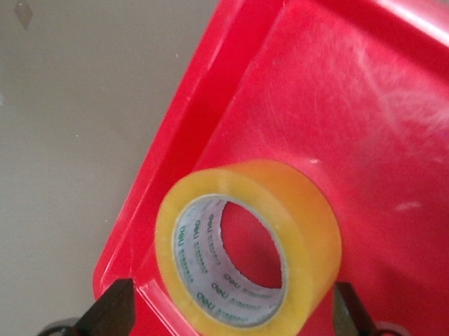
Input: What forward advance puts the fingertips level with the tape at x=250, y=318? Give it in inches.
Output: The tape at x=250, y=318: 1.5 in.
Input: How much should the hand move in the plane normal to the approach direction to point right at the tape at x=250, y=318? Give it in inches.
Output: Shift 0.2 in to the right and 1.5 in down.
